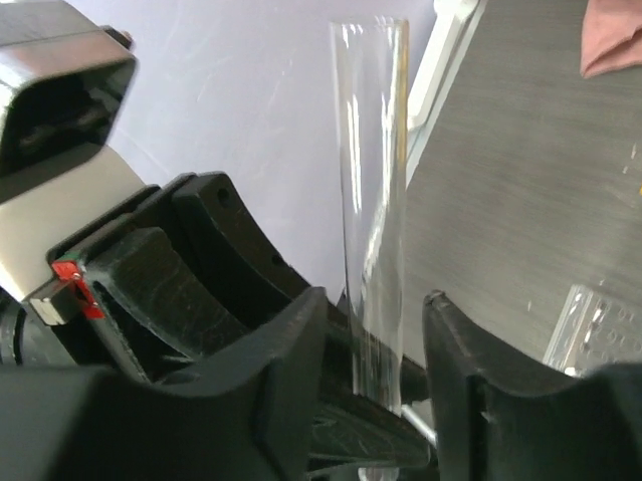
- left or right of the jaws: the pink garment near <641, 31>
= right
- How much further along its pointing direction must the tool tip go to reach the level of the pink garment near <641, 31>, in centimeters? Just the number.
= 30.1
